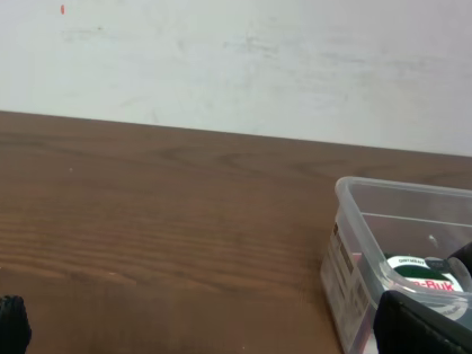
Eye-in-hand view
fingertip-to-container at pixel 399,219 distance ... 30 cm.
